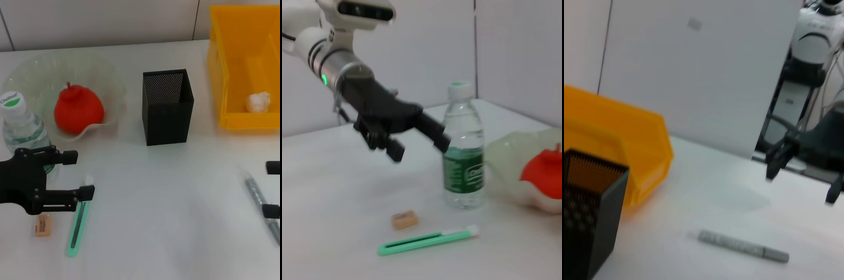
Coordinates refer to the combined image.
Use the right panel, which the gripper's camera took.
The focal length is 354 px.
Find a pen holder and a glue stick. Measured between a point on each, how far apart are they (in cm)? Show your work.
Pen holder: at (576, 215), depth ~ 32.4 cm
Glue stick: at (741, 245), depth ~ 45.6 cm
Offset across the image ~ 19.3 cm
Depth offset = 45.6 - 32.4 = 13.2 cm
Straight-line distance = sqrt(offset across the image**2 + depth offset**2) = sqrt(19.3**2 + 13.2**2) = 23.4 cm
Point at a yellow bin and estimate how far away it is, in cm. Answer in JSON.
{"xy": [586, 133], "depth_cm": 44.4}
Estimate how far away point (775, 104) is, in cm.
248.6
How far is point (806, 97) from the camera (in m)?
2.403
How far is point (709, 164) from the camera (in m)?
0.715
